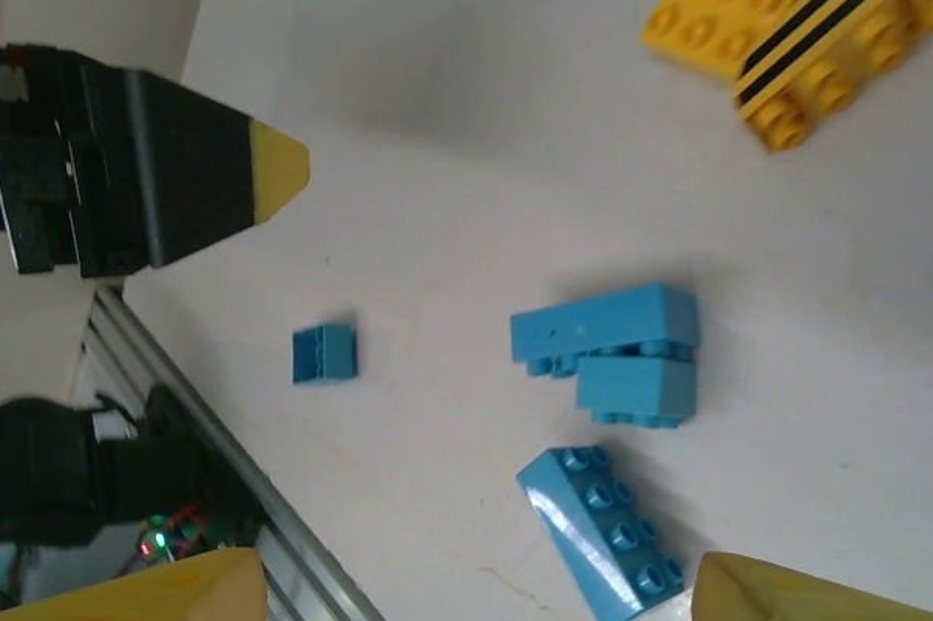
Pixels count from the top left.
The striped lego at 807,57 — depth? Tell me briefly. -> About 0.18 m from the camera.
how far up or down should you move the gripper, in its own frame, to line up on the striped lego at 807,57? Tell me briefly. -> Moving 0.07 m up aligns it.
Relative to my fingertips, how far to the side is the striped lego at 807,57? Tell me briefly. -> Estimate: 0.10 m right.
